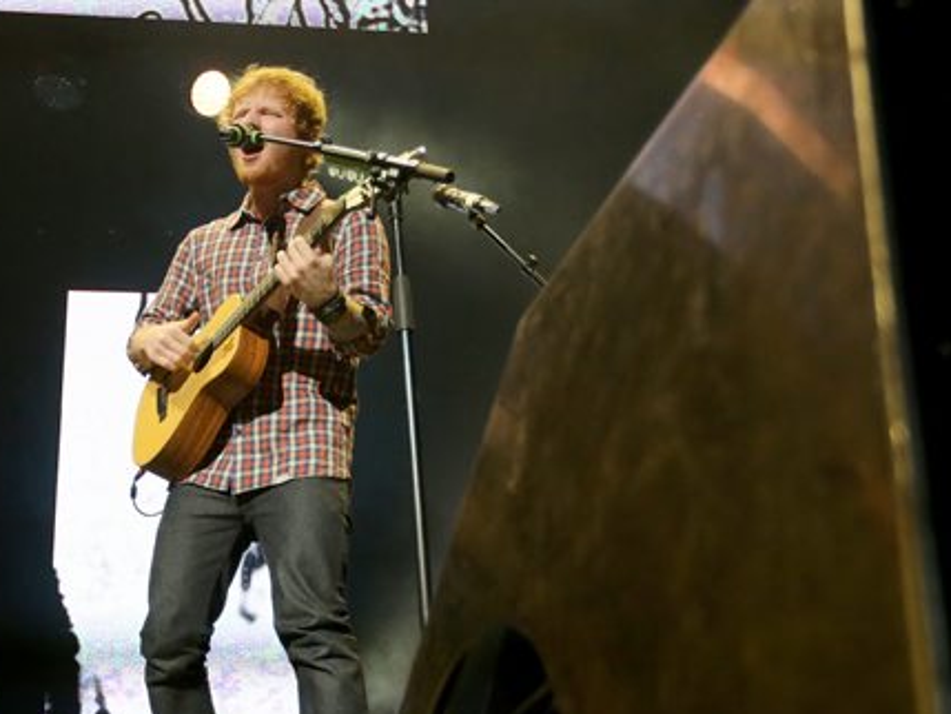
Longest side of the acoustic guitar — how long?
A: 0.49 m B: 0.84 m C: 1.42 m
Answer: B
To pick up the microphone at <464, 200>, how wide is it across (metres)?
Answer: 0.05 m.
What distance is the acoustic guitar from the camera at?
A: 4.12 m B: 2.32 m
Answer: A
